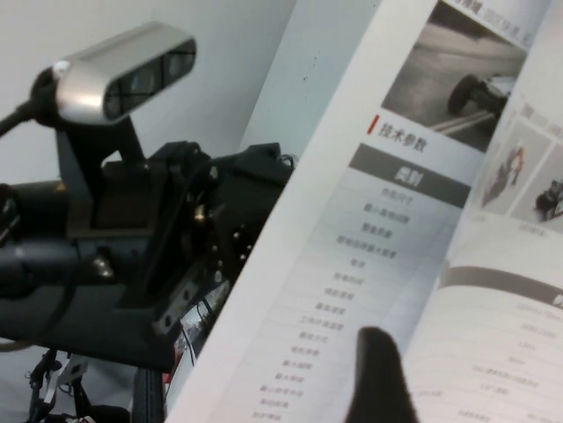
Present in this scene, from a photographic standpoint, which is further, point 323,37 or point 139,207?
point 323,37

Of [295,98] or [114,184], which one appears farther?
[295,98]

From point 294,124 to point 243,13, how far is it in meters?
0.361

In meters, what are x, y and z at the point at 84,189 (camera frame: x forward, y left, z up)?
(0.263, 0.096, 0.017)

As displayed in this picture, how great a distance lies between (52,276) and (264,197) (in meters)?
0.124

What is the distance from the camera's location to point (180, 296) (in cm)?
23.0

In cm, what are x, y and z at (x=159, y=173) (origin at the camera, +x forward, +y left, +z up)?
(25.7, 5.8, 2.4)

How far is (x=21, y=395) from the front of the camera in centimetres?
293.2

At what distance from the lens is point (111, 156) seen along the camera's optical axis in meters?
0.267

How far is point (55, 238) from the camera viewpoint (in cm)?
27.5

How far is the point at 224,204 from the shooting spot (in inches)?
9.48

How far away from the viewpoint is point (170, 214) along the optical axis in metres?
0.246

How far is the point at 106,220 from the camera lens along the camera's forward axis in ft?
0.856

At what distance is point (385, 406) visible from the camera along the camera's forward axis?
85 mm

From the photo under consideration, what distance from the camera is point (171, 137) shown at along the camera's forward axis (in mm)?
1245

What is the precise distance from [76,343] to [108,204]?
20.79 inches

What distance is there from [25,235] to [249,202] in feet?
0.413

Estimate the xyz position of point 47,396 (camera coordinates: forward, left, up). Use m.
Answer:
(2.633, 1.139, -0.847)

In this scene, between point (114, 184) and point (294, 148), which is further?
point (294, 148)

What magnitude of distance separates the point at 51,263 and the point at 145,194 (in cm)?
6.9

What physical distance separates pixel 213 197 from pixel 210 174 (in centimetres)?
1.9
